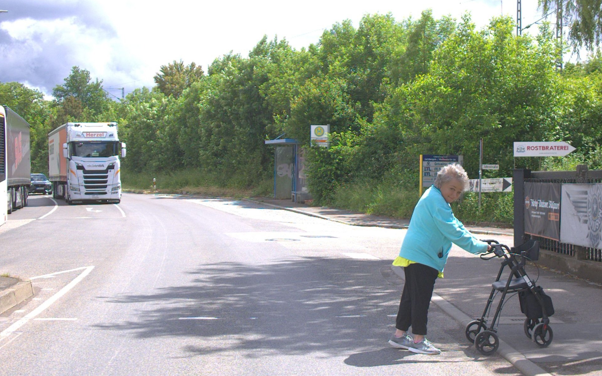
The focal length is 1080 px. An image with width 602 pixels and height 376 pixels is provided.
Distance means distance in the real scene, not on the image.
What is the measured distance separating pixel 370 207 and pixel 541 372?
32709 mm

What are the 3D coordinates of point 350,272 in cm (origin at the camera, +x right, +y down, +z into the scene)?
(73, 123, 1587)

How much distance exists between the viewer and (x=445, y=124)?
36431 mm

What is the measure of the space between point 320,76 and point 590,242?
36.9 metres

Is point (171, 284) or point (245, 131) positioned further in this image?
point (245, 131)

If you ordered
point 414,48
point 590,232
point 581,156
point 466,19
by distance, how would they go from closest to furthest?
point 590,232 < point 581,156 < point 466,19 < point 414,48

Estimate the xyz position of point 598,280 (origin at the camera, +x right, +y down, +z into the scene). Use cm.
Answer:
(375, 117, 1366)

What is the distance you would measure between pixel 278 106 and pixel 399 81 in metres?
11.2

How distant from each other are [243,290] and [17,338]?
13.8 ft

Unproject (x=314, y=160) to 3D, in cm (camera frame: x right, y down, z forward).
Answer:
(61, -117, 4709)

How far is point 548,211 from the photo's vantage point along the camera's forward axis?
1610 centimetres

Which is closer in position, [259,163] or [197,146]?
[259,163]

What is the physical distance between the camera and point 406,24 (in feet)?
166

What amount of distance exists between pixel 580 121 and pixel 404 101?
6.79 meters

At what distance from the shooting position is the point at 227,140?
7091 cm

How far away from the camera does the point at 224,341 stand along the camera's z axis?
30.8 feet

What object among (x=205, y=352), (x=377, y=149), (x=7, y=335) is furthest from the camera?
(x=377, y=149)

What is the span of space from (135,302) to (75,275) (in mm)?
3304

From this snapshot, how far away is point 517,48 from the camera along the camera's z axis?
36.1 metres

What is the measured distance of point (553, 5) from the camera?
21.0 metres

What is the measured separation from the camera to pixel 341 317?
35.8 ft

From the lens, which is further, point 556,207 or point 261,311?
point 556,207

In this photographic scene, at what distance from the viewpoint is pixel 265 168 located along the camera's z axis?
61.4 m
